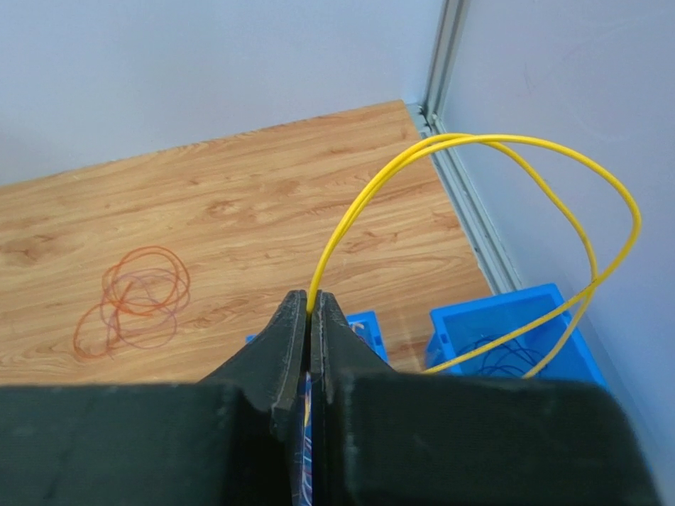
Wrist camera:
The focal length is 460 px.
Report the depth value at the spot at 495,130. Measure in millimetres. Approximately 695 mm
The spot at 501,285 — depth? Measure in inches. Approximately 27.4 in
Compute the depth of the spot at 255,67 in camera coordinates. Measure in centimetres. Approximately 70.2 cm
